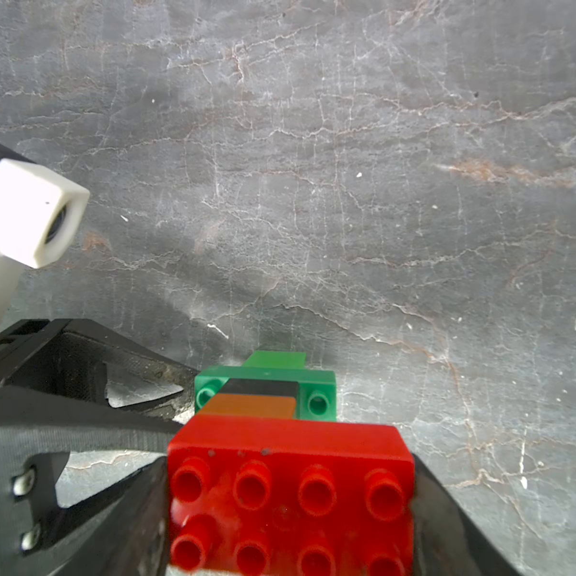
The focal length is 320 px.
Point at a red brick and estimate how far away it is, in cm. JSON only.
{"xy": [290, 444], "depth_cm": 8.4}
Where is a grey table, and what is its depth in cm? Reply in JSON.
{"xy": [332, 198], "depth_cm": 19.4}
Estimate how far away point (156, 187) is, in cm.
20.6
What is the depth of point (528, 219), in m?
0.181
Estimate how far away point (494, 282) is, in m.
0.184
